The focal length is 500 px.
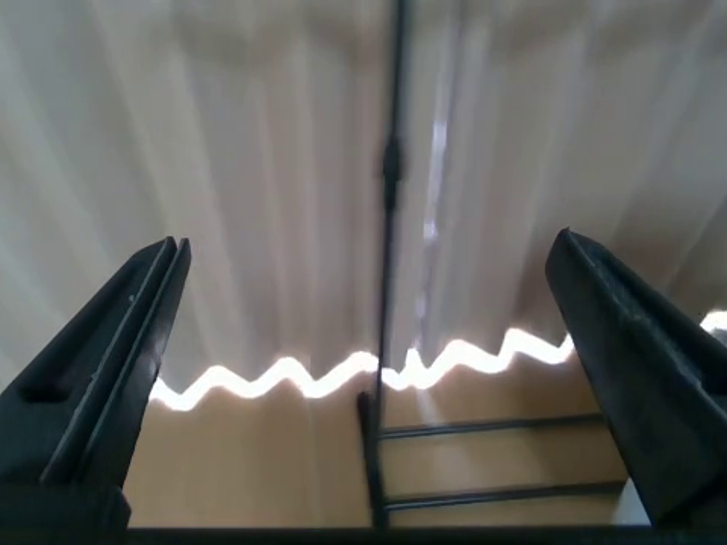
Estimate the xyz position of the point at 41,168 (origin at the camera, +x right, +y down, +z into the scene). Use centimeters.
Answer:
(-48.7, -15.7, 70.5)

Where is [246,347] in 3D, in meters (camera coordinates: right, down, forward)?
(-0.262, 0.166, 1.077)

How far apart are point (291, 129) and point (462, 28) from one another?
0.904 feet

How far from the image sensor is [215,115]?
0.699 m

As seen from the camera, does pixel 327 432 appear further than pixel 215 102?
Yes

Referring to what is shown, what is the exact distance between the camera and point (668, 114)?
0.826m

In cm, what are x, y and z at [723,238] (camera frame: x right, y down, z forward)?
(74.5, -7.1, 105.9)

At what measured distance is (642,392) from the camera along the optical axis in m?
0.146

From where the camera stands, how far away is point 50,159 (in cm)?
69.9

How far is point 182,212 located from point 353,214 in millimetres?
291

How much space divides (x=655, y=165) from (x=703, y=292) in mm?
456

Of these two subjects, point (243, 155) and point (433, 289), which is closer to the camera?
point (243, 155)

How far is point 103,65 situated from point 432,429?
948 mm

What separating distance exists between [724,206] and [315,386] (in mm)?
933

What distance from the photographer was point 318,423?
1.133 metres

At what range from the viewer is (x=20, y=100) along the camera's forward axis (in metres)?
0.634

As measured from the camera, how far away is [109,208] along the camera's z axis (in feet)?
2.542

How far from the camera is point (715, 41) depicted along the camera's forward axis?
748 millimetres

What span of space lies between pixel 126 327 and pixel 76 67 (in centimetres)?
63.4

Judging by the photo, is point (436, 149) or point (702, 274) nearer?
point (436, 149)

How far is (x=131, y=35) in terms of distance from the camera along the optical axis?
60.4cm
